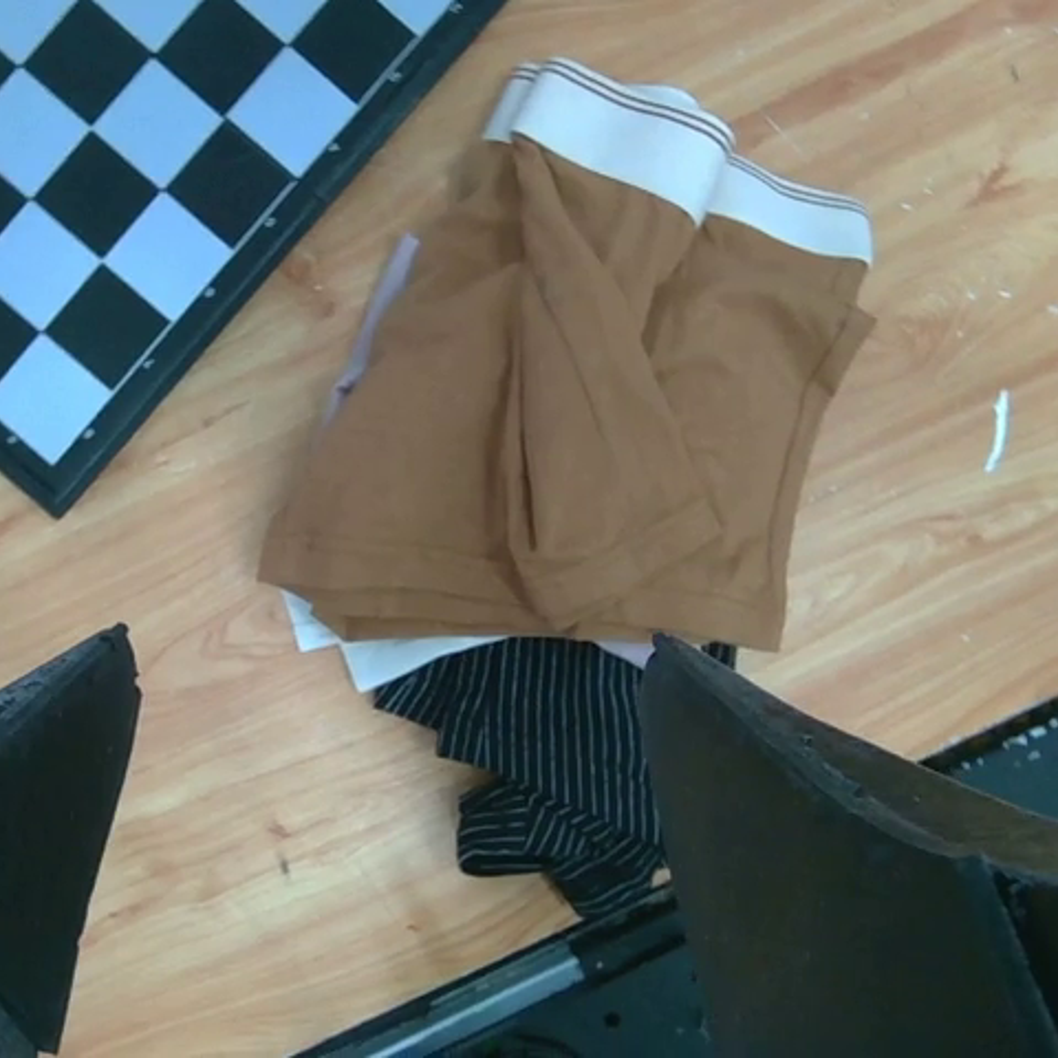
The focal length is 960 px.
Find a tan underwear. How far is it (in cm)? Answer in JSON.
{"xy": [552, 483], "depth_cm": 34.1}
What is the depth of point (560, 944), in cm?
39.5
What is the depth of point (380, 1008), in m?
0.393
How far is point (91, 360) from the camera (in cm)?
36.2
